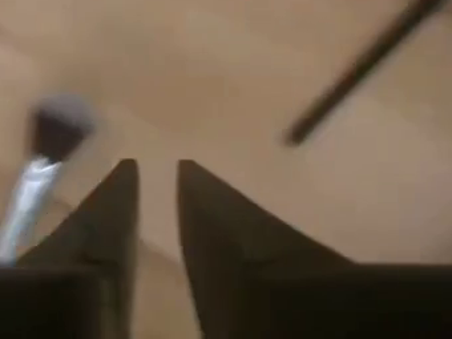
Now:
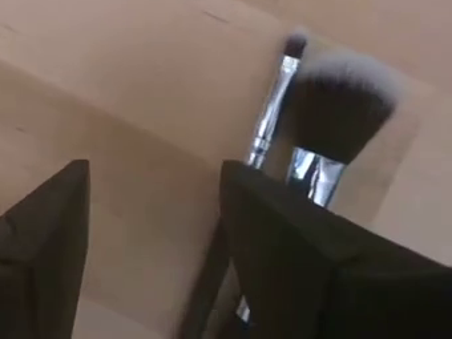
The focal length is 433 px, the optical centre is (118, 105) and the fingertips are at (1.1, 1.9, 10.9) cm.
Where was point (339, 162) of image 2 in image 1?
[59, 161]
